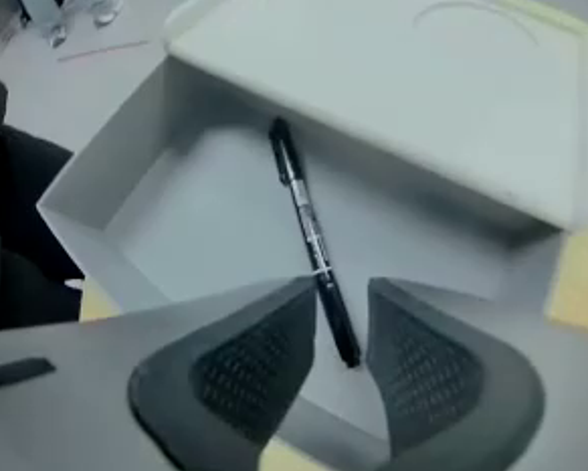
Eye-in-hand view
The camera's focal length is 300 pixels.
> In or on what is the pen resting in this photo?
The pen is resting inside an open, pale-coloured box.
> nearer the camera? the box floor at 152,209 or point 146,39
box floor at 152,209
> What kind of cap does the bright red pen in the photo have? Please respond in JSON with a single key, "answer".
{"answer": "The pen is not bright red; it is mainly black, and its visible ends are also dark."}
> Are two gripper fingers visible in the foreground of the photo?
Yes, two gripper fingers are visible in the foreground.
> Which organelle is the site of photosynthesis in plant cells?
The chloroplast
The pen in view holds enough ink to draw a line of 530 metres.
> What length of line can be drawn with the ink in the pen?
The ink in the pen is sufficient to draw a line of 530 metres.
